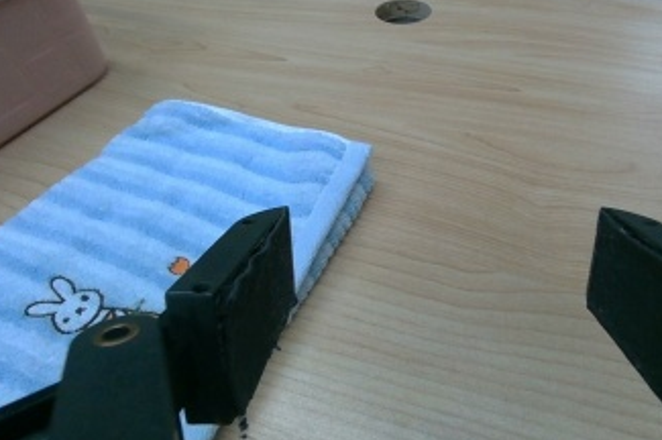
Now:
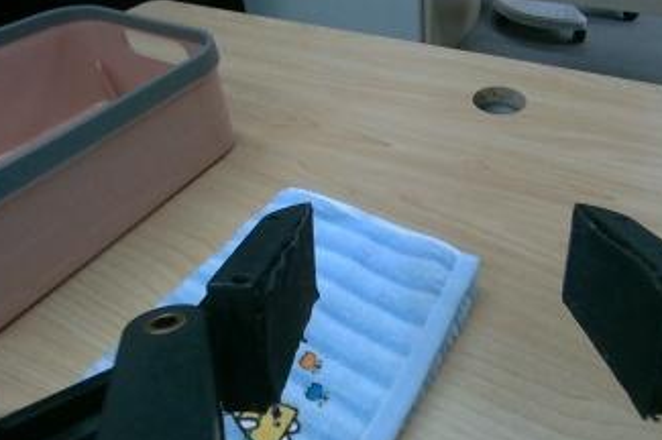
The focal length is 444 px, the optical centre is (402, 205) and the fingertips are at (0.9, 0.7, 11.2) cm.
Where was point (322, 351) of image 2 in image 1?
[196, 255]
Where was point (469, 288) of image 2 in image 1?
[360, 175]
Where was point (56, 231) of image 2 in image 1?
out of view
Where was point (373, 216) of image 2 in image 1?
[256, 118]
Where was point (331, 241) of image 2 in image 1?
[210, 147]
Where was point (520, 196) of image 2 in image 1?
[423, 95]
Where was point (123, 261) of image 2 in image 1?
out of view
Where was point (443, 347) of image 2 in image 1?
[331, 235]
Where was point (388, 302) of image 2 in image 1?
[273, 200]
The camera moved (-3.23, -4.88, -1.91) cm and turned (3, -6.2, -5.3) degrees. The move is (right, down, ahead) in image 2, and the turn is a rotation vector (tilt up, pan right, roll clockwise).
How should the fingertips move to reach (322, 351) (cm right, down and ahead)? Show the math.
Match in image 1: (196, 255)
Lens distortion: small
Corrected for the turn = (196, 255) rotated by (-3, 6.2, 5.3) degrees = (246, 260)
Parallax in y = 260 - 351 = -91 px
Pixels from centre = 260 - 205 = 55 px
Depth = (focal length * move down - pixels from centre * move ahead) / parallax = (444 * (-4.88) - 55 * (-1.91)) / (-91) = (-2166.72 - (-105.05)) / (-91) = -2061.67 / (-91) = 22.7 cm
Right of the camera = (x - centre x) * depth / focal length = (322 - 402) * 22.7 / 444 = -4.1 cm
Down from the camera = (y - centre y) * depth / focal length = (351 - 205) * 22.7 / 444 = 7.5 cm
Offset = (right, down, depth) - fingertips = (-4.1, 7.5, 22.7) - (0.9, 0.7, 11.2) = (-5.0, 6.8, 11.5) cm
Would the fingertips close on that exact spot? no
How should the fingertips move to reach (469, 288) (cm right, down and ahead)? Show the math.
Match in image 1: (360, 175)
Lens distortion: small
Corrected for the turn = (360, 175) rotated by (-3, 6.2, 5.3) degrees = (410, 197)
Parallax in y = 197 - 288 = -91 px
Pixels from centre = 197 - 205 = -8 px
Depth = (focal length * move down - pixels from centre * move ahead) / parallax = (444 * (-4.88) - (-8) * (-1.91)) / (-91) = (-2166.72 - 15.28) / (-91) = -2182 / (-91) = 24.0 cm
Right of the camera = (x - centre x) * depth / focal length = (469 - 402) * 24.0 / 444 = 3.6 cm
Down from the camera = (y - centre y) * depth / focal length = (288 - 205) * 24.0 / 444 = 4.5 cm
Offset = (right, down, depth) - fingertips = (3.6, 4.5, 24.0) - (0.9, 0.7, 11.2) = (2.7, 3.8, 12.8) cm
Would the fingertips close on that exact spot? no
